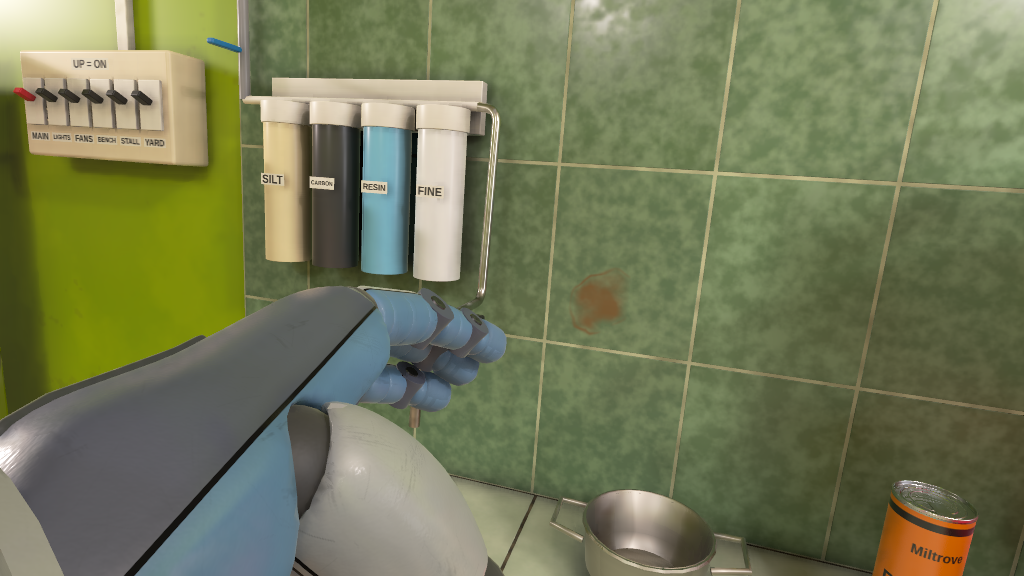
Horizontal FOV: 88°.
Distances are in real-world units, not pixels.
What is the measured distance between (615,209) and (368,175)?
1.109ft

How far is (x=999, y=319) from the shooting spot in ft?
2.00

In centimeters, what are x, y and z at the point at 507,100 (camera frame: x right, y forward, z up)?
(-0.6, 73.0, 25.6)

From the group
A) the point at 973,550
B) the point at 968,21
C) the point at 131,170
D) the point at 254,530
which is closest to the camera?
the point at 254,530

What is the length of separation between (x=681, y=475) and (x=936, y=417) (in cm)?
31.1

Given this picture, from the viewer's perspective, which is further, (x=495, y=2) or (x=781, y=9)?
(x=495, y=2)

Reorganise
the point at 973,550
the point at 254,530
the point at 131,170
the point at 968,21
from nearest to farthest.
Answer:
the point at 254,530 → the point at 968,21 → the point at 973,550 → the point at 131,170

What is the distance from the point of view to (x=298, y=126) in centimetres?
76.8

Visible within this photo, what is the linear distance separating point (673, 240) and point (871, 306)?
0.800 ft

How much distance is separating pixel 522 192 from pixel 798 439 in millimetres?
489

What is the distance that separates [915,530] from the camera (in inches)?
19.92

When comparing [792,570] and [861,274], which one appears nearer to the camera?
[861,274]

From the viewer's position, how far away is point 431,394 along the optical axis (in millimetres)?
186

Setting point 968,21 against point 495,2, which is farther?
point 495,2

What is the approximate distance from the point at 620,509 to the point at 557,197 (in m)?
0.43

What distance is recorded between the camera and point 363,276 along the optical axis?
84.0 centimetres

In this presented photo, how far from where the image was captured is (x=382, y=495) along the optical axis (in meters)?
0.07

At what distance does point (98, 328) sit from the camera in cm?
103.8

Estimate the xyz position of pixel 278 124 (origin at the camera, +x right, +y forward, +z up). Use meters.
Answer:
(-0.331, 0.757, 0.232)

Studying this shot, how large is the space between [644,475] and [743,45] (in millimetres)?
577

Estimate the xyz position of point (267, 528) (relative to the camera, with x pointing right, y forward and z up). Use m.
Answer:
(-0.029, 0.063, -0.028)

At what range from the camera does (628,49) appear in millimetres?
675

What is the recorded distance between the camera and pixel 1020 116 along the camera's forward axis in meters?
0.57
